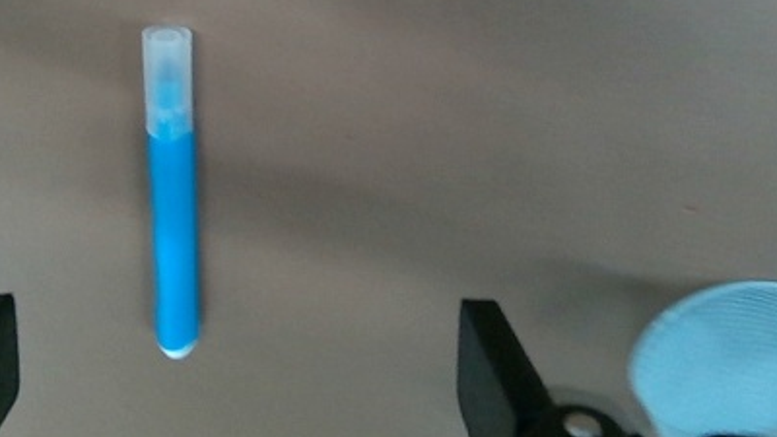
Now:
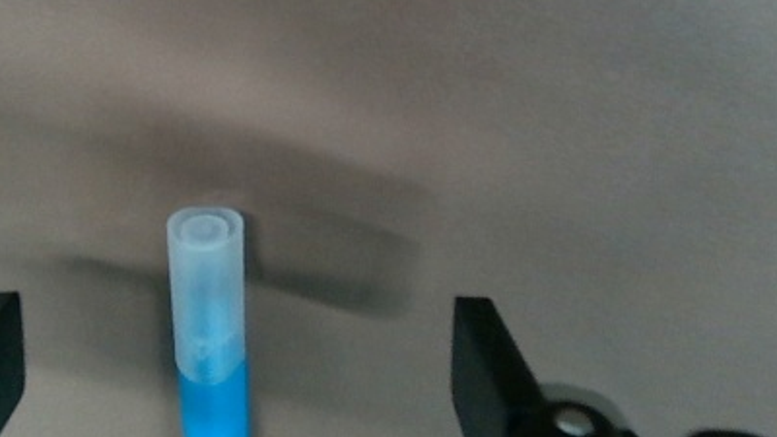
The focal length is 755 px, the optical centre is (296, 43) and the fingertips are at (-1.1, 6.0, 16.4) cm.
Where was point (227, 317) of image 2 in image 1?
[180, 97]
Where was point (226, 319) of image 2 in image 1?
[179, 98]
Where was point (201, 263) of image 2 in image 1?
[164, 58]
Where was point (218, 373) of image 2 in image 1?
[173, 132]
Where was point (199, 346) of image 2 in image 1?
[161, 114]
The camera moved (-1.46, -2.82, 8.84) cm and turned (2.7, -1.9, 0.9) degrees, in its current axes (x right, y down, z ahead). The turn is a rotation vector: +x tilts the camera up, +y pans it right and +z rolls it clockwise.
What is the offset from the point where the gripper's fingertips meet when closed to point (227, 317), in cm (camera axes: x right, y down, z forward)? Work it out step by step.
In image 1: (180, 97)
Lens distortion: small
Without the rotation = (180, 97) rotated by (-2.7, 1.9, -0.9) degrees = (206, 134)
Parallax in y = 134 - 317 = -183 px
Pixels from centre = 134 - 43 = 91 px
Depth = (focal length · move down - pixels from centre · move ahead) / parallax = (755 · (-2.82) - 91 · 8.84) / (-183) = (-2129.1 - 804.44) / (-183) = -2933.54 / (-183) = 16.0 cm
Right of the camera = (x - centre x) · depth / focal length = (227 - 296) · 16.0 / 755 = -1.5 cm
Down from the camera = (y - centre y) · depth / focal length = (317 - 43) · 16.0 / 755 = 5.8 cm
Offset = (right, down, depth) - fingertips = (-1.5, 5.8, 16.0) - (-1.1, 6.0, 16.4) = (-0.4, -0.2, -0.4) cm
Between the fingers? yes
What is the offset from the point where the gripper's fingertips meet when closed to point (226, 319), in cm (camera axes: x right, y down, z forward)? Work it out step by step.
In image 1: (179, 98)
Lens distortion: small
Without the rotation = (179, 98) rotated by (-2.7, 1.9, -0.9) degrees = (205, 135)
Parallax in y = 135 - 319 = -184 px
Pixels from centre = 135 - 43 = 92 px
Depth = (focal length · move down - pixels from centre · move ahead) / parallax = (755 · (-2.82) - 92 · 8.84) / (-184) = (-2129.1 - 813.28) / (-184) = -2942.38 / (-184) = 16.0 cm
Right of the camera = (x - centre x) · depth / focal length = (226 - 296) · 16.0 / 755 = -1.5 cm
Down from the camera = (y - centre y) · depth / focal length = (319 - 43) · 16.0 / 755 = 5.8 cm
Offset = (right, down, depth) - fingertips = (-1.5, 5.8, 16.0) - (-1.1, 6.0, 16.4) = (-0.4, -0.2, -0.4) cm
Between the fingers? yes
